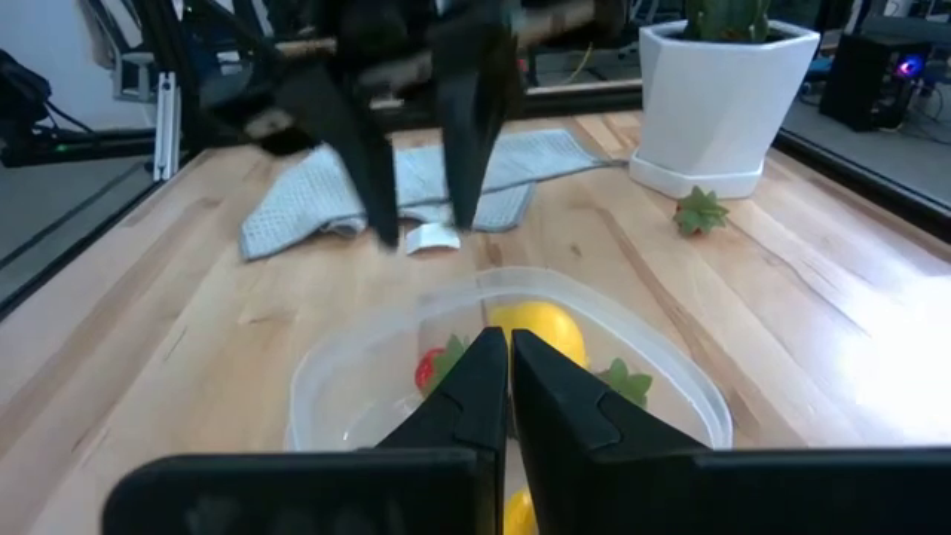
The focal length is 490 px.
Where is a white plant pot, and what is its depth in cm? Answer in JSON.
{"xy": [721, 86], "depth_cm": 39.7}
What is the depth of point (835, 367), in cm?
27.5
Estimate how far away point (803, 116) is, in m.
3.31
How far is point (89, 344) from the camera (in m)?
0.33
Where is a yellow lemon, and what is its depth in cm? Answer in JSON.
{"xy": [537, 317], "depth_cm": 24.4}
